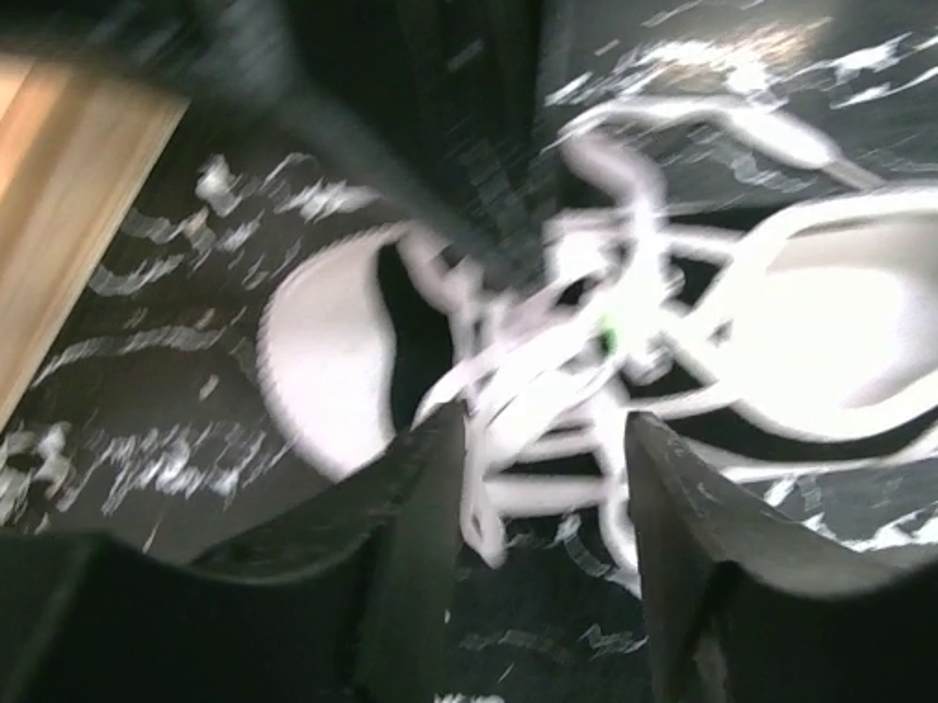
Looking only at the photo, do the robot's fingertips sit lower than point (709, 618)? no
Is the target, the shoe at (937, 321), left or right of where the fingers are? right
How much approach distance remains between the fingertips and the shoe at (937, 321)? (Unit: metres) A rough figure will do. about 0.05 metres
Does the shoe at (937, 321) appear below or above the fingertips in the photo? above
